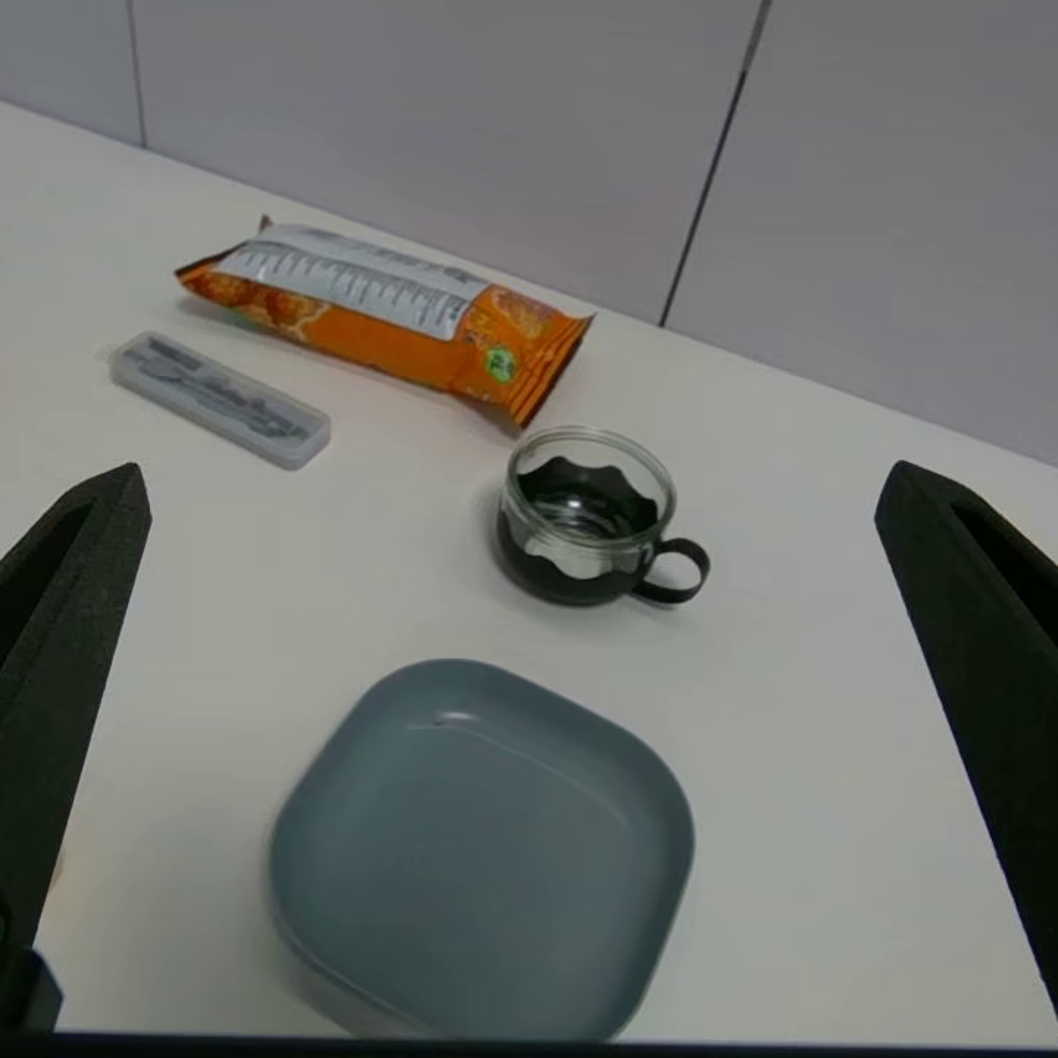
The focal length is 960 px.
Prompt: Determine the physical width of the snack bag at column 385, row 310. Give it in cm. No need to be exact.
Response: 7 centimetres

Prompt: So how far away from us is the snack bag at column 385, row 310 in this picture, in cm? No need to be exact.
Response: 51 centimetres

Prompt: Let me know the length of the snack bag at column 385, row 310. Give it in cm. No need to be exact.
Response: 20 centimetres

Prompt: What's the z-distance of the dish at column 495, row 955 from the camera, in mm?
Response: 317 millimetres

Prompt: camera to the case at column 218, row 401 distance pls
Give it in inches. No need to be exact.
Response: 19 inches

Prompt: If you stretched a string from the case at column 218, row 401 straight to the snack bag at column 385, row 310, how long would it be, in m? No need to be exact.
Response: 0.10 metres

